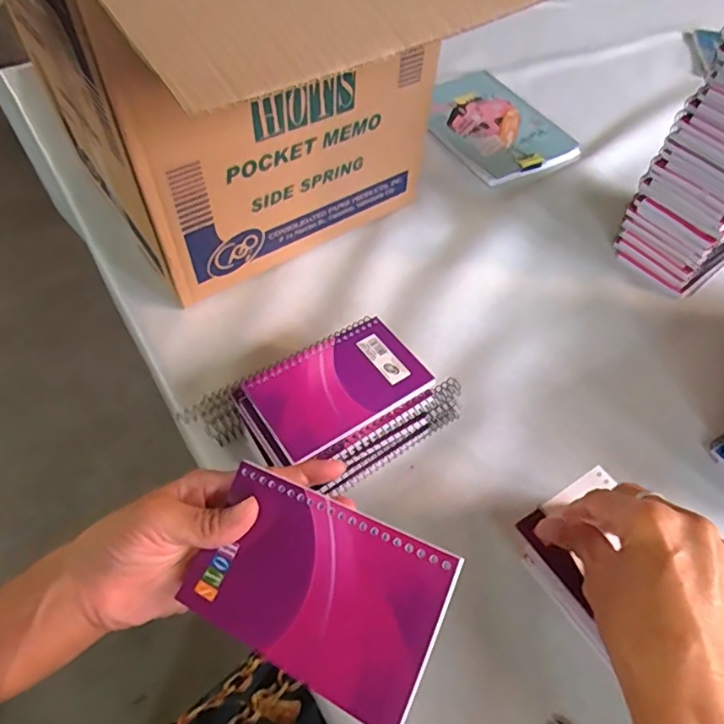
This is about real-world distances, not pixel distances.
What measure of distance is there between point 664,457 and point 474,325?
8.04 inches

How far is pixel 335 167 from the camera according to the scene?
0.51 m

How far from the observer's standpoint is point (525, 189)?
2.156 ft

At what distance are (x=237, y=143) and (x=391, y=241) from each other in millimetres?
215

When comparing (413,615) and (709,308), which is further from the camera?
(709,308)

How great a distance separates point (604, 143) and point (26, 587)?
2.620 ft

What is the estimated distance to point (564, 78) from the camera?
0.86 metres

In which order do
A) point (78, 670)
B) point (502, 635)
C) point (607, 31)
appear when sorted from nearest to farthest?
point (502, 635) → point (78, 670) → point (607, 31)

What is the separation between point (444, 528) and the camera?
0.41 m

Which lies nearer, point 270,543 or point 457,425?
point 270,543

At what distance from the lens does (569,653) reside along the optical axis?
1.202ft

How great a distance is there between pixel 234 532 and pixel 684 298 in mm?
534

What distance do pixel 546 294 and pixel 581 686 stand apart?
0.36 m

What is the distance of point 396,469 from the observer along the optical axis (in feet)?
1.42

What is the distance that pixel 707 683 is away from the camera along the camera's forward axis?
206mm

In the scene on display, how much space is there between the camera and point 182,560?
0.29m

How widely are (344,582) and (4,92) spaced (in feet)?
3.37

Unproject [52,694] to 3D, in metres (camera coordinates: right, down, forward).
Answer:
(-0.620, 0.665, 1.056)

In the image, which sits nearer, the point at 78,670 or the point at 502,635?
the point at 502,635

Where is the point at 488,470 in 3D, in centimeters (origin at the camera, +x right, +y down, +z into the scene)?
(10.5, 9.0, 43.7)

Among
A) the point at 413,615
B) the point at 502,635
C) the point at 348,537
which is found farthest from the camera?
the point at 502,635

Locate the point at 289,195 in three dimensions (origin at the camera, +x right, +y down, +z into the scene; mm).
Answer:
(-70, -159, 502)

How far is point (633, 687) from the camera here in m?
0.22
